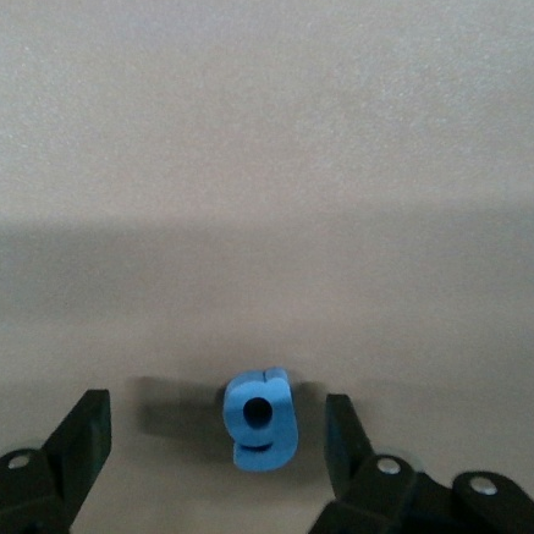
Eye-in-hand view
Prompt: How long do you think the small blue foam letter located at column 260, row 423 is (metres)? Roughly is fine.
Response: 0.03 m or so.

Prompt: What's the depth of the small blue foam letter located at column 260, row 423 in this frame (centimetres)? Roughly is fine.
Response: Looks like 16 cm.

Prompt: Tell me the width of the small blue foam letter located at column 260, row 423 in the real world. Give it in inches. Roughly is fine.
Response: roughly 1 in

